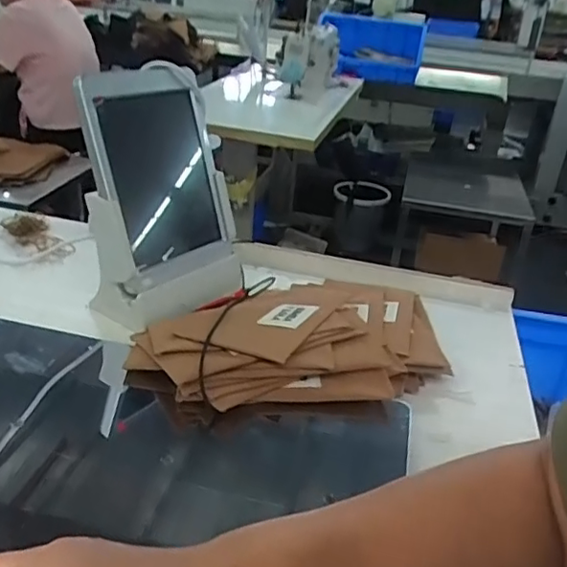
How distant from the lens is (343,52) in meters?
2.67

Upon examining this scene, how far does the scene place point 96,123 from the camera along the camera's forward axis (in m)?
0.55

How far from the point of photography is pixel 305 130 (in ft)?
8.36

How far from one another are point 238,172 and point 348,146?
699mm

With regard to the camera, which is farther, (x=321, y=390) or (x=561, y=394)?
(x=561, y=394)

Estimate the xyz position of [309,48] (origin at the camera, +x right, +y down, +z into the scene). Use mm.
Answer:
(101, -901, 2280)

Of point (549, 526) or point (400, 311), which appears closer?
point (549, 526)

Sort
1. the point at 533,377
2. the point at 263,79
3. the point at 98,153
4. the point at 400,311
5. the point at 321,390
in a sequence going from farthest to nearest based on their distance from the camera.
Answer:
1. the point at 263,79
2. the point at 533,377
3. the point at 400,311
4. the point at 98,153
5. the point at 321,390

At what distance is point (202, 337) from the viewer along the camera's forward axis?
521 mm

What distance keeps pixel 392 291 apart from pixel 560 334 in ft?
0.87

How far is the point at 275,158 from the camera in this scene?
265.6 centimetres

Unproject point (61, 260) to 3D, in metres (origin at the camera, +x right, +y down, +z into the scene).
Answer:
(-0.271, -0.028, 0.728)

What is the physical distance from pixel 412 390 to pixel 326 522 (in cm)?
24.7

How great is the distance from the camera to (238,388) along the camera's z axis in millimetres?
481

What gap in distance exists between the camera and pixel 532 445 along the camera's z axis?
1.269ft

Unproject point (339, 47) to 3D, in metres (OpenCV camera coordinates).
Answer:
(0.247, -1.040, 2.621)

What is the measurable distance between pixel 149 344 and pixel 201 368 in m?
0.06

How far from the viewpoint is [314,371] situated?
50.0 centimetres

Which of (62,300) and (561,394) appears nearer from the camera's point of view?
(62,300)

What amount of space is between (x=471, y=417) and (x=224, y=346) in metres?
0.23

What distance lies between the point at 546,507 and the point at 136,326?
408 millimetres

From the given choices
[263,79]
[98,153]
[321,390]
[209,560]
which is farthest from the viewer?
[263,79]

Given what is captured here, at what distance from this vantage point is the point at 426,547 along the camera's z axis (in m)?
0.32
